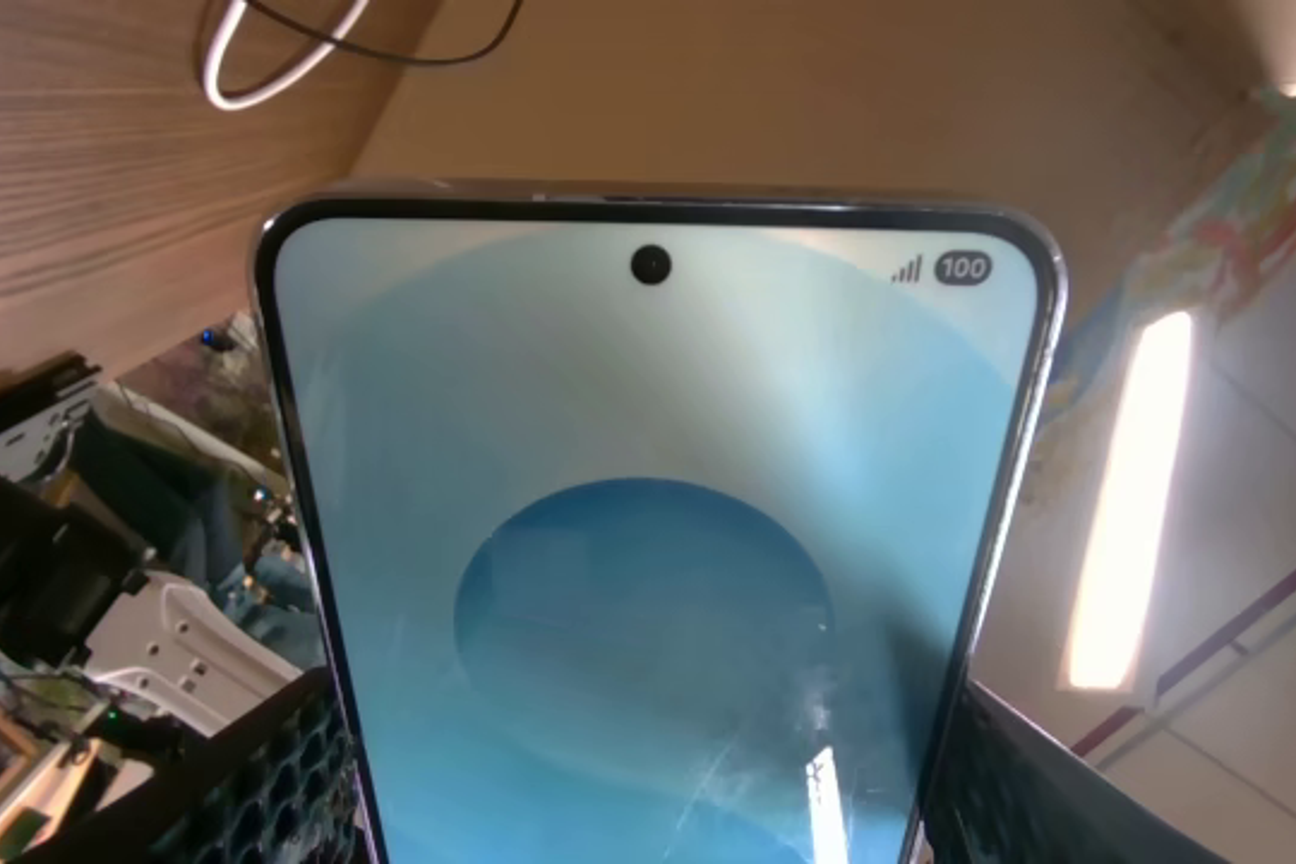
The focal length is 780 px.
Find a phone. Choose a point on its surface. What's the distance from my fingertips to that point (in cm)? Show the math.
Where the fingertips would meet: pixel (638, 711), depth ~ 9.5 cm
Phone: pixel (658, 411), depth ~ 7.6 cm
Ahead = object depth - fingertip depth = 7.6 - 9.5 = -1.9 cm
Right of the fingertips ~ 0.2 cm
Down from the fingertips ~ -3.6 cm
Distance = sqrt(ahead**2 + right**2 + down**2) = sqrt((-1.9)**2 + 0.2**2 + (-3.6)**2) = 4.1 cm
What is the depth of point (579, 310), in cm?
7.2
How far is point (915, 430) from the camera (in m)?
0.076
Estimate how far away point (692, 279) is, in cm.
7.1
